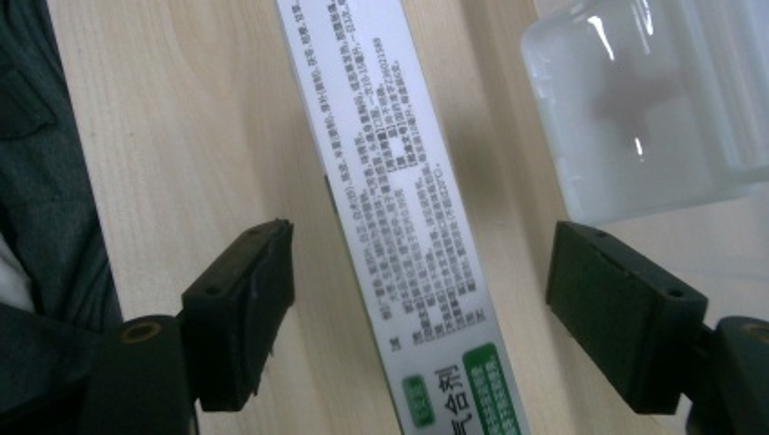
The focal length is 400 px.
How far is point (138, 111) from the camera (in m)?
0.170
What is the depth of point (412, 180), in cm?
8.5
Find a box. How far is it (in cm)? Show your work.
Location: (399, 225)
Endpoints: (346, 234), (460, 199)
Span in pixels = sqrt((460 - 346)^2 + (234 - 199)^2) = 119 px
Actual span: about 2.6 cm
Depth = focal length * actual span / span in pixels = 400 * 2.6 / 119 = 8.7 cm
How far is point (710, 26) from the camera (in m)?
0.096
